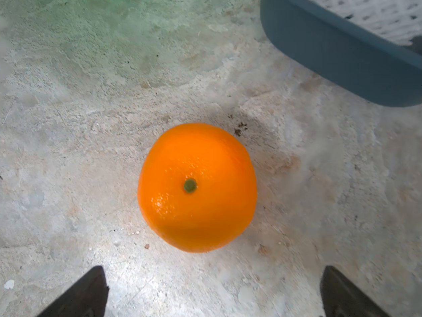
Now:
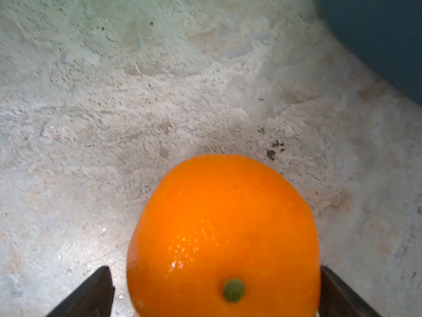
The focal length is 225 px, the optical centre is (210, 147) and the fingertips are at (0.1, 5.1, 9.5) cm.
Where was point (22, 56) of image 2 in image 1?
[82, 83]
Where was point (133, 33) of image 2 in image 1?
[146, 63]
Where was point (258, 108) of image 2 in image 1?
[227, 101]
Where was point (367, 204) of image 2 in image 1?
[312, 163]
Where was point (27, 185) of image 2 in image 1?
[82, 160]
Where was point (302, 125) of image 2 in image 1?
[259, 110]
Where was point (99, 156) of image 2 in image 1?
[125, 140]
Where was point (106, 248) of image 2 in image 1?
[128, 200]
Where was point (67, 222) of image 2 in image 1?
[105, 183]
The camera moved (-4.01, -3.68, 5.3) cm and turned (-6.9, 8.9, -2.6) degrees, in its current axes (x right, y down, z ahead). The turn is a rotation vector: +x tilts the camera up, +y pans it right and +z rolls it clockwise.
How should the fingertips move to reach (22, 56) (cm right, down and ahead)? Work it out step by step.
In image 1: (82, 83)
Lens distortion: small, but non-square pixels can throw off triangulation
Depth by eye ≈ 12.8 cm
Right of the camera ≈ -10.7 cm
Down from the camera ≈ -4.8 cm
From the fingertips = (right, down, depth) − fingertips = (-10.7, -4.8, 12.8) − (0.1, 5.1, 9.5) = (-10.8, -9.9, 3.3) cm
Between the fingers? no
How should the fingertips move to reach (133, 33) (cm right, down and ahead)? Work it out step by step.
In image 1: (146, 63)
Lens distortion: small
With the camera's turn undone = (146, 63) rotated by (6.9, -8.9, 2.6) degrees = (106, 20)
Shift in x = 106 − 133 = -27 px
Pixels from centre = 106 − 210 = -104 px
Depth = (focal length × move right − pixels from centre × move ahead) ÷ shift = (225 × (-4.01) − (-104) × 5.3) ÷ (-27) = (-902.25 − (-551.2)) ÷ (-27) = -351.05 ÷ (-27) = 13.0 cm
Right of the camera ≈ -4.5 cm
Down from the camera ≈ -6.1 cm
From the fingertips = (right, down, depth) − fingertips = (-4.5, -6.1, 13.0) − (0.1, 5.1, 9.5) = (-4.6, -11.2, 3.5) cm
Between the fingers? no
